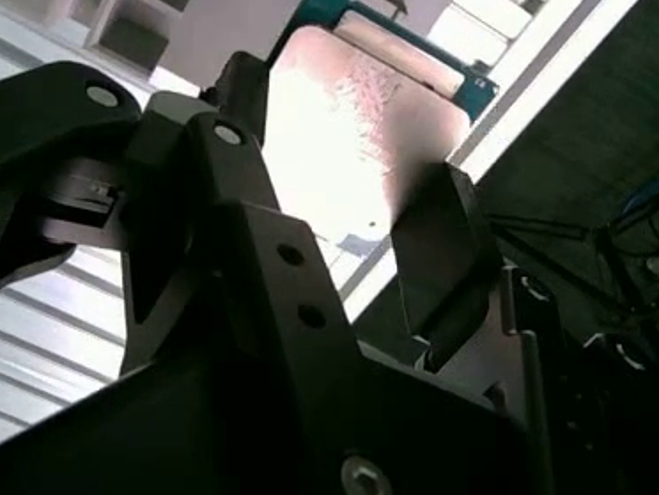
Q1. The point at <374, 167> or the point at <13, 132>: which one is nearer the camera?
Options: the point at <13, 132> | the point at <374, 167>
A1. the point at <13, 132>

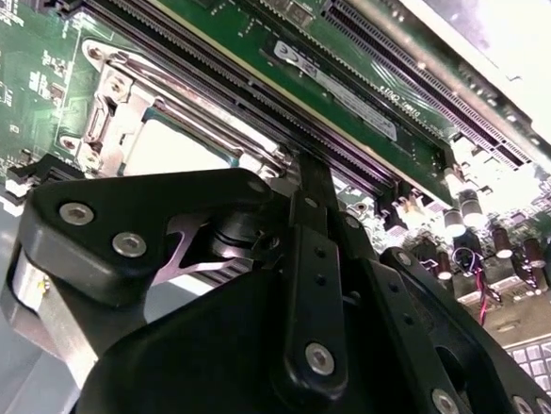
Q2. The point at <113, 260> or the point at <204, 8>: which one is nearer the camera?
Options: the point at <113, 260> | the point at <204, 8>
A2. the point at <113, 260>

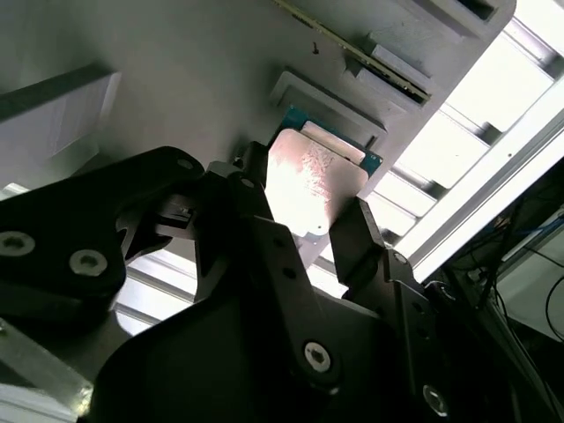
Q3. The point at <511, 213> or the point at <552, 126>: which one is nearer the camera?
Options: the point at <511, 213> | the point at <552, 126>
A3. the point at <552, 126>

